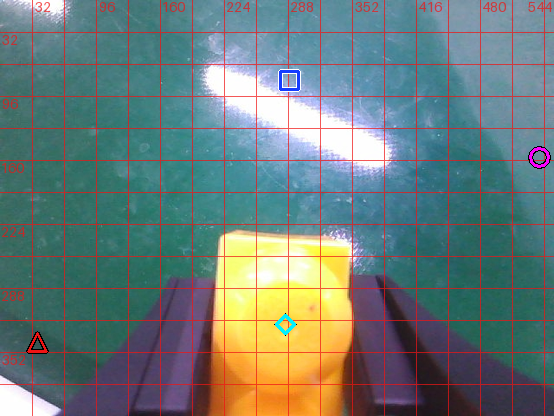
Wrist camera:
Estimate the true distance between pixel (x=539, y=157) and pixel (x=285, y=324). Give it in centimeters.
37.3

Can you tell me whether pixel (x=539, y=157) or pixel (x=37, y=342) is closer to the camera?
pixel (x=37, y=342)

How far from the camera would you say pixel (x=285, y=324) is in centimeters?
8.8

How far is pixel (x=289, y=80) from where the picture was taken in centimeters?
37.6

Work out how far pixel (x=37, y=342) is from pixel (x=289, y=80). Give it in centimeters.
27.0

